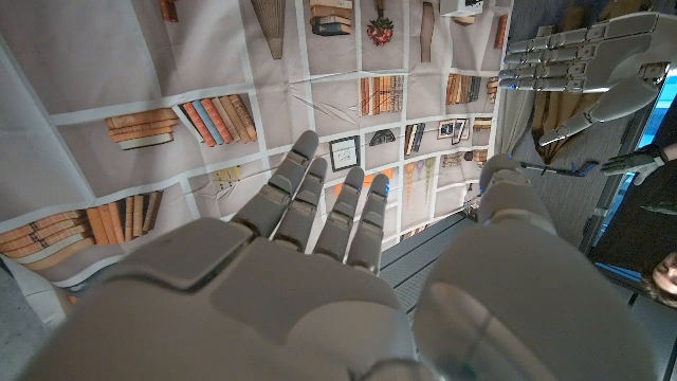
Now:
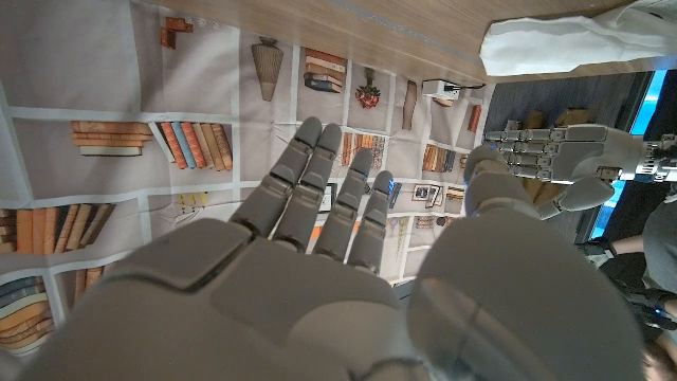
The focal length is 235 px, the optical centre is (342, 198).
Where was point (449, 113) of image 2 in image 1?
[471, 32]
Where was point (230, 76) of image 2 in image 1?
[236, 40]
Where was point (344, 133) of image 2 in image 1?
[360, 80]
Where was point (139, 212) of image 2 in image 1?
[183, 194]
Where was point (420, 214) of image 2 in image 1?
[447, 152]
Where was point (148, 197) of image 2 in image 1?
[188, 179]
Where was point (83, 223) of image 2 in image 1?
[140, 212]
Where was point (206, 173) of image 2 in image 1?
[234, 146]
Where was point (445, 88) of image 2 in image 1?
[467, 2]
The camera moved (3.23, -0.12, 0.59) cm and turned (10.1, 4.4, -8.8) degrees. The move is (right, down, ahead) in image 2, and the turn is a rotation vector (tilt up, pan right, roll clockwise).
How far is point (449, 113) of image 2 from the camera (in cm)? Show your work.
Same point in image 1: (471, 32)
Lens distortion: small, but non-square pixels can throw off triangulation
Depth by eye ≈ 101.5 cm
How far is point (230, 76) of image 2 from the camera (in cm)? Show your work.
Same point in image 1: (236, 40)
Lens distortion: small, but non-square pixels can throw off triangulation
Depth by eye ≈ 55.1 cm
